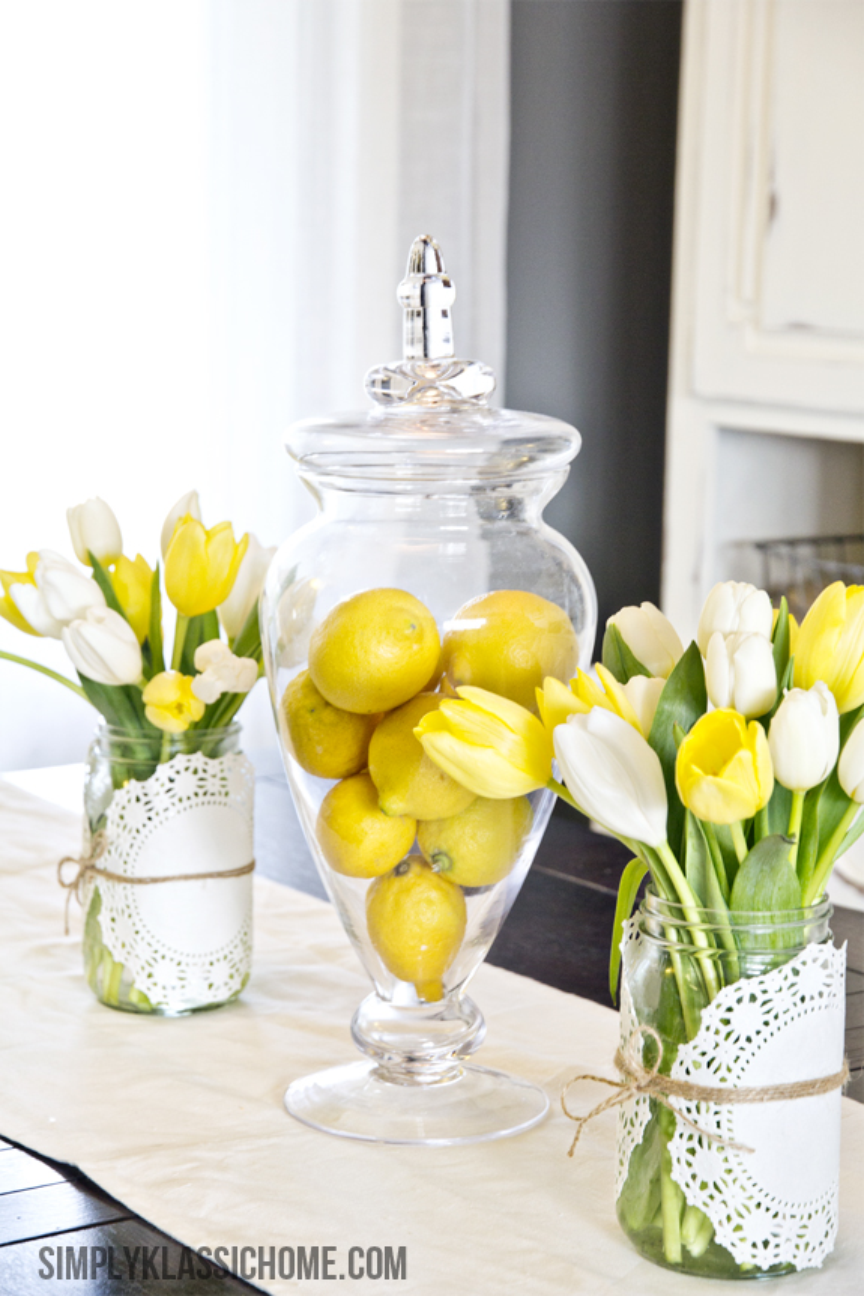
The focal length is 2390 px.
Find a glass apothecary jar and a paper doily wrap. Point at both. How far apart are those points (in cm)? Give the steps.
Glass apothecary jar: at (382, 666), depth ≈ 121.8 cm
Paper doily wrap: at (777, 1132), depth ≈ 109.3 cm
Difference across the image ≈ 28.0 cm
Depth difference = 121.8 - 109.3 = 12.5 cm
Straight-line distance = √(difference across the image² + depth difference²) = √(28.0² + 12.5²) = 30.7 cm
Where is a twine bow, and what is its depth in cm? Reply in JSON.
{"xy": [684, 1089], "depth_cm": 109.5}
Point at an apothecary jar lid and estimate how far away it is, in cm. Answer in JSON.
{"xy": [430, 409], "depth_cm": 132.0}
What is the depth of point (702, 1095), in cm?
109.2
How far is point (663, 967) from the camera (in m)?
1.112
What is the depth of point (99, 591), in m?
1.427
